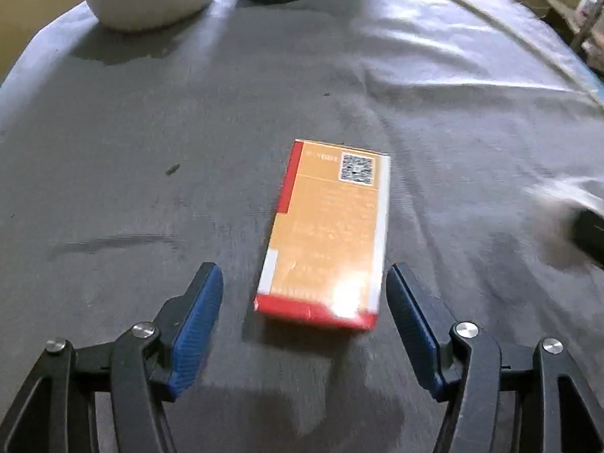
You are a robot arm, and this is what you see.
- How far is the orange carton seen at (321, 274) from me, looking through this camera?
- 11.5 centimeters
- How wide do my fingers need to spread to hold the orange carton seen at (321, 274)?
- 4.6 centimeters
